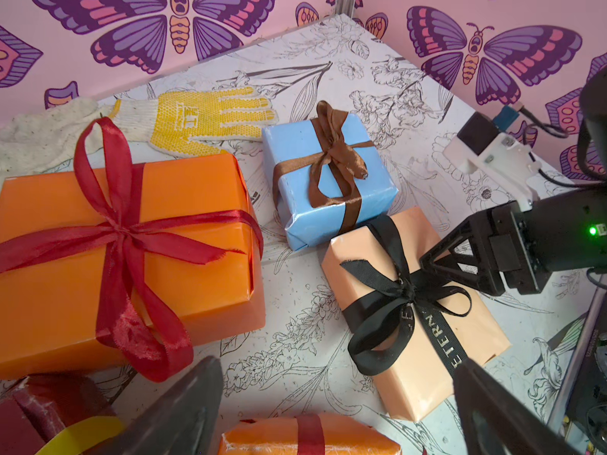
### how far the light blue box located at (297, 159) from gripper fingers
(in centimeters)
About 24.2 centimeters.

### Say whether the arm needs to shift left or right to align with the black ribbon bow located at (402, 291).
Right.

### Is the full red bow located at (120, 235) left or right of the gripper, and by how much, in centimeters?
16.1 centimeters left.

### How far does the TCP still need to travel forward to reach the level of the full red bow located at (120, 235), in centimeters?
About 10.4 centimeters.

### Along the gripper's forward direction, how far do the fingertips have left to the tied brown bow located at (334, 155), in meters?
About 0.238 meters.

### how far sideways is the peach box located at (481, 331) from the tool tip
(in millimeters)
145 millimeters right.

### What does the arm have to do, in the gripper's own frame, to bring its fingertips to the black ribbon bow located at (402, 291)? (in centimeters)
6.4 centimeters right, 8.5 centimeters down, 14.3 centimeters forward.

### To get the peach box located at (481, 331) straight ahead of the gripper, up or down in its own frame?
Down.

